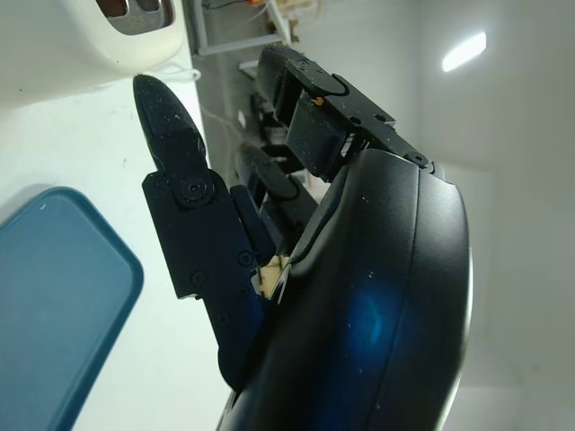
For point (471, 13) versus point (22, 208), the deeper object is point (471, 13).
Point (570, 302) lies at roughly 2.51 m from the camera.
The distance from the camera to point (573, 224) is 2.37 m.
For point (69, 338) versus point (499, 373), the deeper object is point (499, 373).
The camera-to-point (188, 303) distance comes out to 0.47 m.
